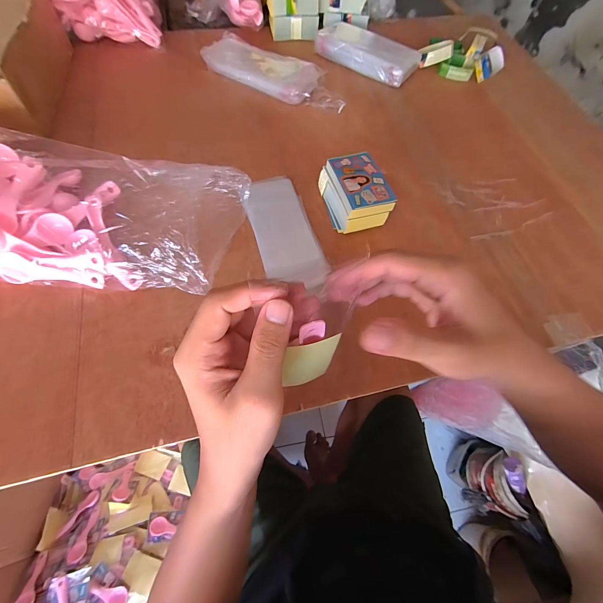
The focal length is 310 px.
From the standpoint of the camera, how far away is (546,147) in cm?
55.7

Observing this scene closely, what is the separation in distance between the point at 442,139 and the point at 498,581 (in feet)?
4.384

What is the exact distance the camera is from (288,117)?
21.27 inches

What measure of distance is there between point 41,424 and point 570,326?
596mm

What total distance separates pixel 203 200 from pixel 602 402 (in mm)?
459

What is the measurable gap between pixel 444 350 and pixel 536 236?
39.2 cm

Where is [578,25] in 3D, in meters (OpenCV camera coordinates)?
(0.921, -0.917, 1.029)

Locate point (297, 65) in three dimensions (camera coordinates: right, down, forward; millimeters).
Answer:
(-7, -429, 562)

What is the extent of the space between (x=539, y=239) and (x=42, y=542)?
46.85 inches

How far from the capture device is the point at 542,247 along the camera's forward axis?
1.428 feet

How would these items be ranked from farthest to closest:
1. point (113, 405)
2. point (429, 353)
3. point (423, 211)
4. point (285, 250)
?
point (423, 211) → point (285, 250) → point (113, 405) → point (429, 353)

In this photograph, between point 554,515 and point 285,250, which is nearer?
point 285,250

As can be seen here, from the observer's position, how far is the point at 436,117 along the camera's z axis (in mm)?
563

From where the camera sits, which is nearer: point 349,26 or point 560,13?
point 349,26

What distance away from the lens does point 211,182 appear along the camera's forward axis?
1.403 ft

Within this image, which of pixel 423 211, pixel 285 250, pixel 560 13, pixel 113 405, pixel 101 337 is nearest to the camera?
pixel 113 405

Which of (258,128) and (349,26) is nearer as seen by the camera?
(258,128)

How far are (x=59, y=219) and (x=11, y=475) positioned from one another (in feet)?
0.905

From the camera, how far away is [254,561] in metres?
0.417

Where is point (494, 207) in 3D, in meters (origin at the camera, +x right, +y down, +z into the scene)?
(0.290, -0.141, 0.466)

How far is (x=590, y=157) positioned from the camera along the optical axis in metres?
0.549

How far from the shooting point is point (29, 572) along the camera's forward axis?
2.266 ft

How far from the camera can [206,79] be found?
23.08 inches
